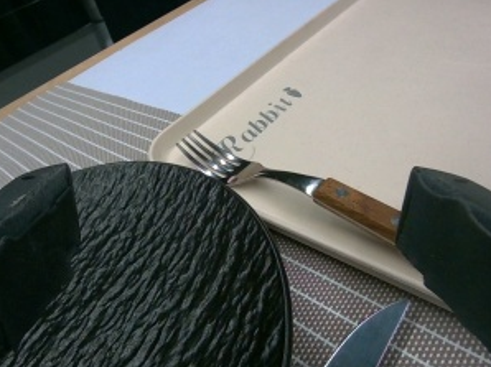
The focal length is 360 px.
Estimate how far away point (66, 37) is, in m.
1.75
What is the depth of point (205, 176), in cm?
19.1
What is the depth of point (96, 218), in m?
0.20
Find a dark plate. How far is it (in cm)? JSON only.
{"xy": [167, 321], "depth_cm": 14.4}
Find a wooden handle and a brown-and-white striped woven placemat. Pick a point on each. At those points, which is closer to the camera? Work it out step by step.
Wooden handle: at (350, 203), depth: about 15.7 cm
Brown-and-white striped woven placemat: at (83, 127), depth: about 32.3 cm
Depths: 15.7 < 32.3
Answer: wooden handle
